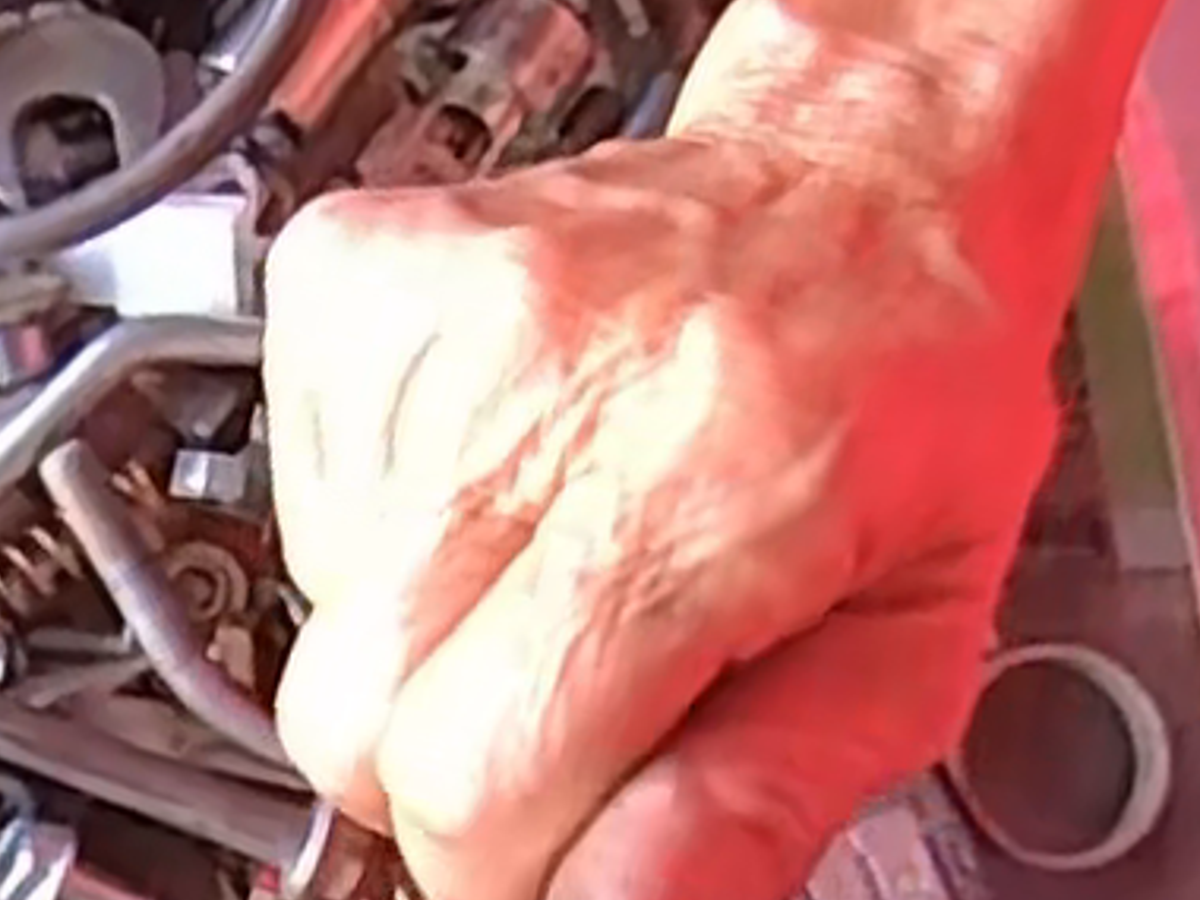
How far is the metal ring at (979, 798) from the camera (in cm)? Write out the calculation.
Opposite edges: (1059, 638), (1059, 878)
True span ≈ 3.3 cm
Span in the image = 878 - 638 = 240 px
Focal length ≈ 2210 px
Distance from the camera = focal length · true span / span in the image = 2210 · 3.3 / 240 = 30.4 cm
